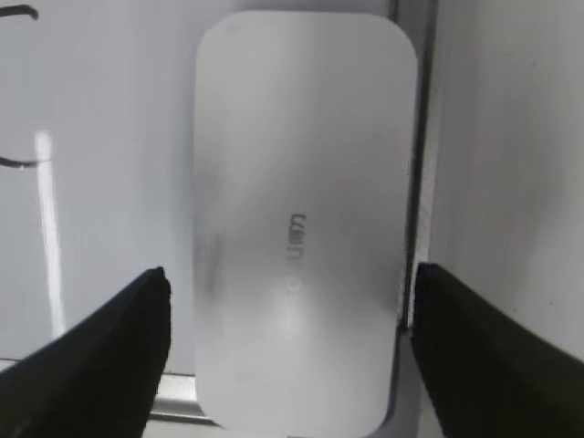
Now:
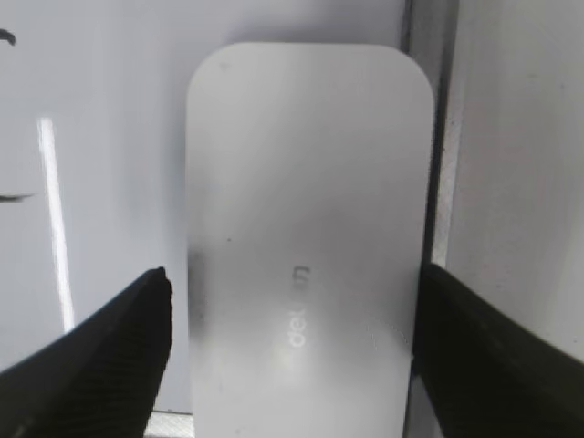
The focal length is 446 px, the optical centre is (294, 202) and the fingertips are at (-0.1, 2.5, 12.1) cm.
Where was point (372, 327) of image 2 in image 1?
[362, 282]
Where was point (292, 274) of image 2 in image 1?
[290, 222]
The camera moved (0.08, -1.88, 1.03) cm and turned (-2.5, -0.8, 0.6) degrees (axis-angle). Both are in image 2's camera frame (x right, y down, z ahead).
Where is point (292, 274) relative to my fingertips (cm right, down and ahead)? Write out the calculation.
Match in image 1: (290, 222)
Lens distortion: small
Without the rotation = (290, 222) rotated by (2.5, 0.8, -0.6) degrees = (296, 203)
Disparity in y = 203 − 274 = -71 px
Pixels from centre = 203 − 202 = 1 px
Depth = (focal length × move down − pixels from centre × move ahead) / disparity = (446 × (-1.88) − 1 × 1.03) / (-71) = (-838.48 − 1.03) / (-71) = -839.51 / (-71) = 11.8 cm
Right of the camera = (x − centre x) × depth / focal length = (292 − 294) × 11.8 / 446 = -0.1 cm
Down from the camera = (y − centre y) × depth / focal length = (274 − 202) × 11.8 / 446 = 1.9 cm
Offset = (right, down, depth) − fingertips = (-0.1, 1.9, 11.8) − (-0.1, 2.5, 12.1) = (0.0, -0.6, -0.3) cm
Between the fingers? yes
